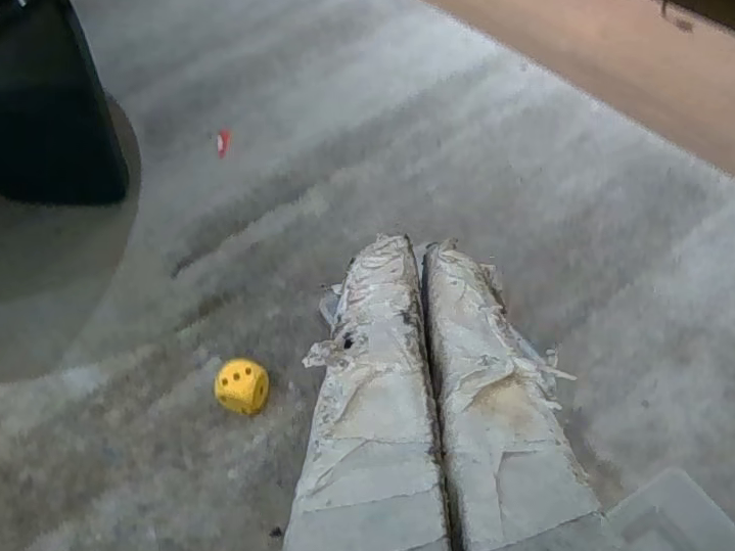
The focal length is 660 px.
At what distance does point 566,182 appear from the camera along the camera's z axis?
3.197 ft

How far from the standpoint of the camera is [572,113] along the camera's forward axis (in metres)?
1.07

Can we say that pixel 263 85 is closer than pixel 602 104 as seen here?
No

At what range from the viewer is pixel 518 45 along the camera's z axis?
1.21 meters

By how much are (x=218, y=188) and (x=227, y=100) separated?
0.23m

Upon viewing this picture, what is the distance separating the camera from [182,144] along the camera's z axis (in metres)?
1.11

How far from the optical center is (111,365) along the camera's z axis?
0.85m

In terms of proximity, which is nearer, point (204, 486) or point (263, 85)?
point (204, 486)

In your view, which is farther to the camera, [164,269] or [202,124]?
[202,124]

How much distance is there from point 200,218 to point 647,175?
2.191 feet

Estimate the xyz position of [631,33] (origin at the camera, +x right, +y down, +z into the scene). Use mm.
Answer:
(472, -434, 1195)

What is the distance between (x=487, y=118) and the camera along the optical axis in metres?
1.08

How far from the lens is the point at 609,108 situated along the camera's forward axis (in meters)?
1.07

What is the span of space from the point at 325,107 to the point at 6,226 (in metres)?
0.55

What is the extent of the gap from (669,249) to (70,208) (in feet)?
2.94

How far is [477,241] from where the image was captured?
3.011ft

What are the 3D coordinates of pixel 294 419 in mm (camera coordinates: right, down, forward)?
(-88, 172, 775)
